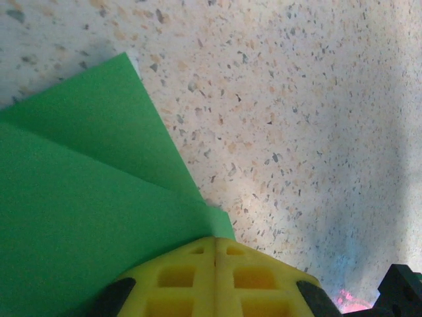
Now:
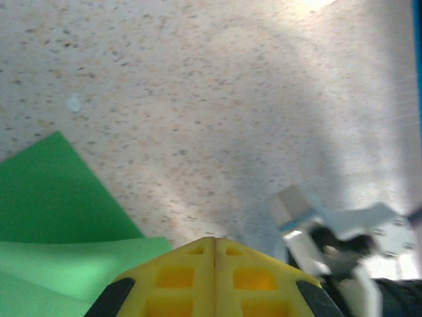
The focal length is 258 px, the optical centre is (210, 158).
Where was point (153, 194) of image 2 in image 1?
[238, 225]
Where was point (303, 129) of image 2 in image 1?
[386, 119]
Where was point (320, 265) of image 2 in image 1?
out of view
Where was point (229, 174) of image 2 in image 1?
[319, 184]
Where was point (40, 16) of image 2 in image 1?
out of view
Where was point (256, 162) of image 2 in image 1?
[344, 166]
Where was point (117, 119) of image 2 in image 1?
[197, 103]
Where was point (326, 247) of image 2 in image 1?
out of view
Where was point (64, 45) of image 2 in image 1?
out of view
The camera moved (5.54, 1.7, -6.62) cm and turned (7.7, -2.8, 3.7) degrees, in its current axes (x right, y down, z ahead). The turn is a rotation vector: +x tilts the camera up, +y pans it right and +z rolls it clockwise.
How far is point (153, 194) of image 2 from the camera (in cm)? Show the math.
In image 1: (238, 225)
Lens distortion: small
Without the rotation = (238, 225) rotated by (-7.7, 2.8, -3.7) degrees = (258, 262)
Parallax in x = 258 - 153 = 105 px
Pixels from centre = 258 - 210 = 48 px
Depth = (focal length * move right - pixels from centre * move ahead) / parallax = (258 * 5.54 - 48 * (-6.62)) / 105 = (1429.32 - (-317.76)) / 105 = 1747.08 / 105 = 16.6 cm
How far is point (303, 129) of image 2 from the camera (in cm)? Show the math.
In image 1: (386, 119)
Lens distortion: small
Without the rotation = (386, 119) rotated by (-7.7, 2.8, -3.7) degrees = (401, 141)
Parallax in x = 401 - 303 = 98 px
Pixels from centre = 401 - 210 = 191 px
Depth = (focal length * move right - pixels from centre * move ahead) / parallax = (258 * 5.54 - 191 * (-6.62)) / 98 = (1429.32 - (-1264.42)) / 98 = 2693.74 / 98 = 27.5 cm
